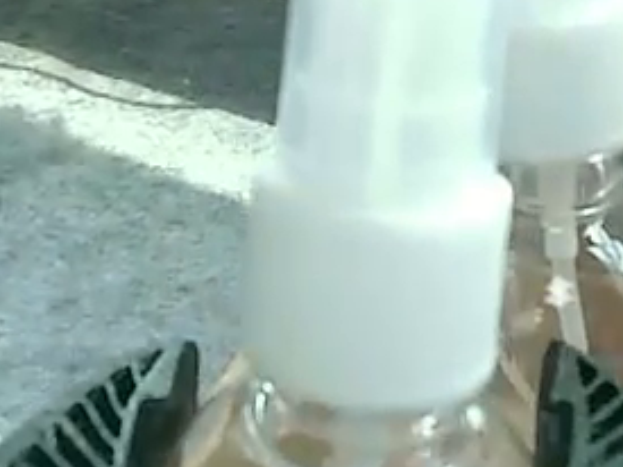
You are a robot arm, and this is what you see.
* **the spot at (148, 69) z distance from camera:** 36.8 centimeters
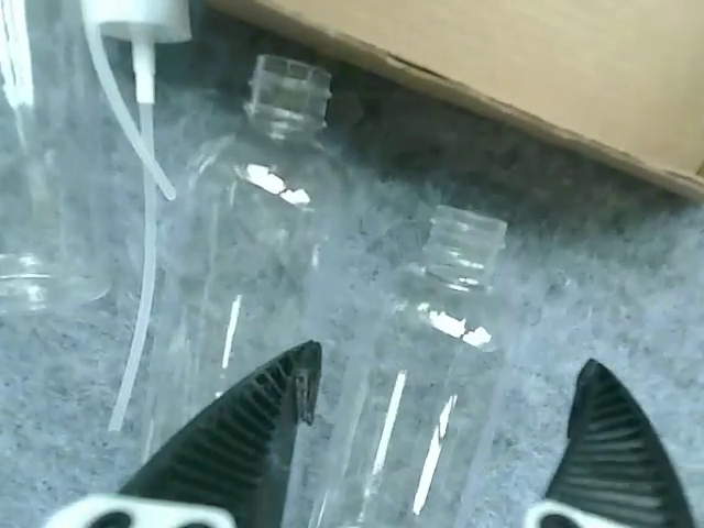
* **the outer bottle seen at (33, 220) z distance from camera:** 14.5 centimeters
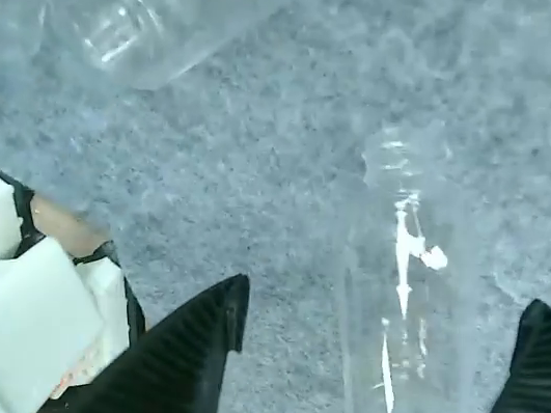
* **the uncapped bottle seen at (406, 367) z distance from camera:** 18.2 centimeters
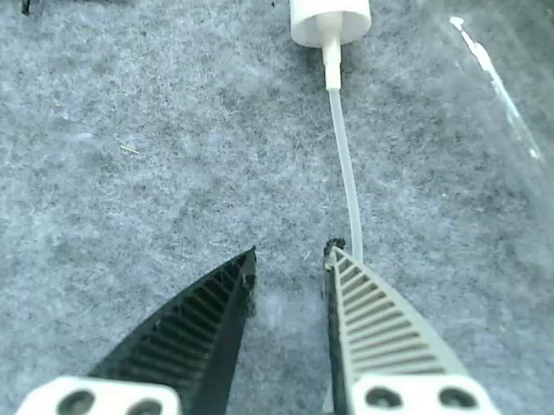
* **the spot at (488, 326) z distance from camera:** 12.5 centimeters
